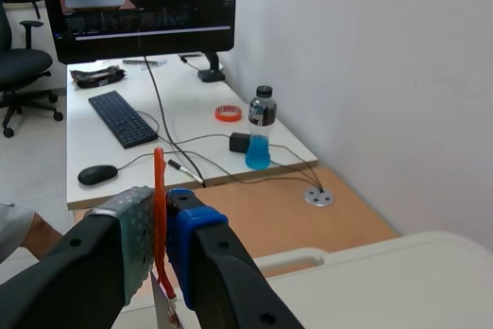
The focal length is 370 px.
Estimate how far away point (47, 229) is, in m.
1.259
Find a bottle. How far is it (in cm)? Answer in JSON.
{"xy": [263, 106], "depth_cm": 91.0}
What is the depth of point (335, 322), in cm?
40.9
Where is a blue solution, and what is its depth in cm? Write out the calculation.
Pixel: (259, 155)
Endpoints: (257, 135), (257, 169)
Apparent span = 169 - 135 = 34 px
True span ≈ 9.4 cm
Depth = focal length · true span / apparent span = 370 · 9.4 / 34 = 102.3 cm
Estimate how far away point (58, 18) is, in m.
1.144
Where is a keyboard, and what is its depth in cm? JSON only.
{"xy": [130, 129], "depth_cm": 117.0}
